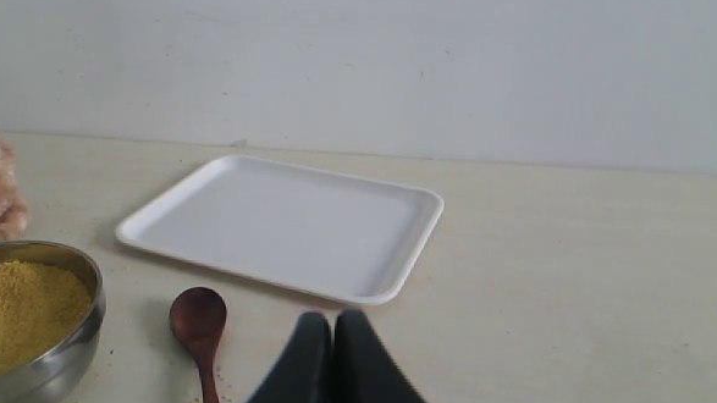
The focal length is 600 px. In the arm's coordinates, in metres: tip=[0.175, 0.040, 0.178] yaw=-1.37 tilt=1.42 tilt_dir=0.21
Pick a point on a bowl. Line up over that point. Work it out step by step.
Bowl: pixel (21, 342)
Where the gripper would land: below the image
Offset right in the image ≈ -0.184 m
Offset up in the image ≈ 0.179 m
Image right, in the arm's axes = (cos(yaw), sin(yaw)) = (cos(-1.37), sin(-1.37)) = (0.199, -0.980)
Image up, in the arm's axes = (-sin(yaw), cos(yaw)) = (0.980, 0.199)
Move = offset right * image right + offset up * image up = -0.184 * (0.199, -0.980) + 0.179 * (0.980, 0.199) = (0.139, 0.216) m
Target = tip + move = (0.175, 0.040) + (0.139, 0.216) = (0.314, 0.256) m
Distance to move = sqrt(0.139^2 + 0.216^2) = 0.257 m
Already lined up (within 0.02 m)? 0.257 >= 0.02, so no
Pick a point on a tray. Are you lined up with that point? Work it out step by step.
Tray: pixel (283, 225)
Where the gripper would land: below the image
Offset right in the image ≈ -0.049 m
Offset up in the image ≈ 0.378 m
Image right, in the arm's axes = (cos(yaw), sin(yaw)) = (cos(-1.37), sin(-1.37)) = (0.199, -0.980)
Image up, in the arm's axes = (-sin(yaw), cos(yaw)) = (0.980, 0.199)
Move = offset right * image right + offset up * image up = -0.049 * (0.199, -0.980) + 0.378 * (0.980, 0.199) = (0.361, 0.123) m
Target = tip + move = (0.175, 0.040) + (0.361, 0.123) = (0.536, 0.163) m
Distance to move = sqrt(0.361^2 + 0.123^2) = 0.381 m
Lined up (within 0.02 m)? 0.381 >= 0.02, so no
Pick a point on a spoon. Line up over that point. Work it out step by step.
Spoon: pixel (198, 321)
Where the gripper would land: below the image
Offset right in the image ≈ -0.098 m
Offset up in the image ≈ 0.237 m
Image right, in the arm's axes = (cos(yaw), sin(yaw)) = (cos(-1.37), sin(-1.37)) = (0.199, -0.980)
Image up, in the arm's axes = (-sin(yaw), cos(yaw)) = (0.980, 0.199)
Move = offset right * image right + offset up * image up = -0.098 * (0.199, -0.980) + 0.237 * (0.980, 0.199) = (0.213, 0.143) m
Target = tip + move = (0.175, 0.040) + (0.213, 0.143) = (0.388, 0.183) m
Distance to move = sqrt(0.213^2 + 0.143^2) = 0.257 m
Already lined up (within 0.02 m)? 0.257 >= 0.02, so no
